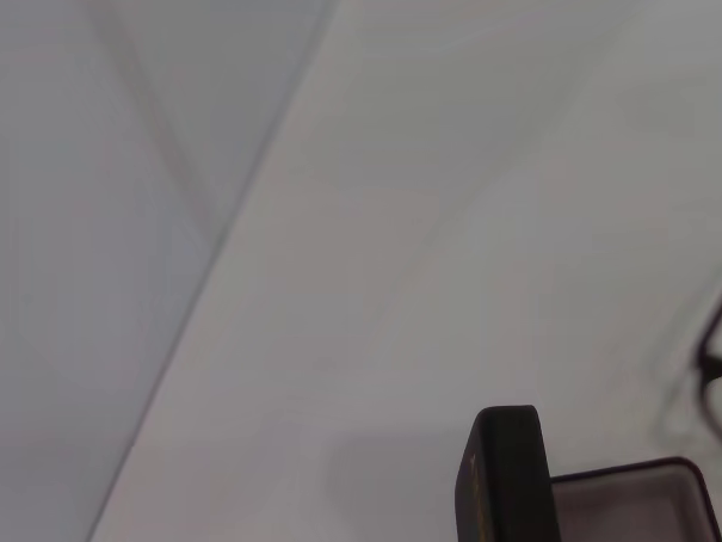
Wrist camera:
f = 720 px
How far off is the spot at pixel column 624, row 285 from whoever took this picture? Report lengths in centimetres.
37.6 cm
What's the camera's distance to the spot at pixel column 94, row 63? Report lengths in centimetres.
35.0 cm
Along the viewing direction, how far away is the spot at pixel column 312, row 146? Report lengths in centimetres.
53.9 cm
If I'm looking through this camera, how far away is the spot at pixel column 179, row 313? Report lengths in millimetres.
415 mm
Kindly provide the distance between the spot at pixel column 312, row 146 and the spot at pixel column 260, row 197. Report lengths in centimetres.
6.0 cm
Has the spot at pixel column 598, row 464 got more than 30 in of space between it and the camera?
No
